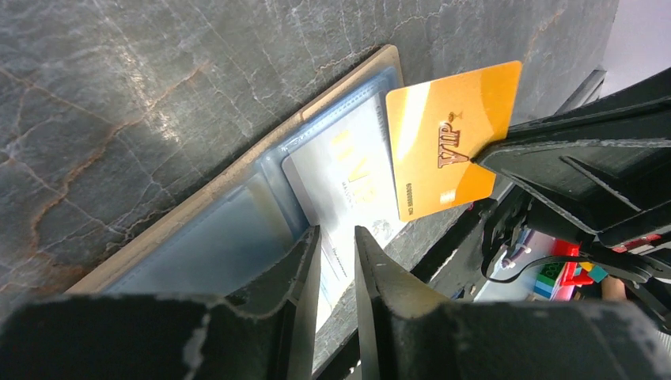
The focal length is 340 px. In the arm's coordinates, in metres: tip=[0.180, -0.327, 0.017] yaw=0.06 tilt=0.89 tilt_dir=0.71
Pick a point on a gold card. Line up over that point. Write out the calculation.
Gold card: at (448, 112)
Where the gripper would land: (330, 230)
Gap right in the picture ≈ 0.046 m
Gap up in the picture ≈ 0.049 m
Picture right, in the arm's axes = (cos(yaw), sin(yaw)) = (cos(0.06), sin(0.06)) = (0.998, 0.060)
Picture up, in the arm's axes = (-sin(yaw), cos(yaw)) = (-0.060, 0.998)
Move = gap right * picture right + gap up * picture up = 0.046 * (0.998, 0.060) + 0.049 * (-0.060, 0.998) = (0.043, 0.052) m
Target = tip + move = (0.180, -0.327) + (0.043, 0.052) = (0.223, -0.275) m
Length of the move = sqrt(0.043^2 + 0.052^2) = 0.067 m
Lined up before moving (within 0.02 m)? 0.067 >= 0.02, so no
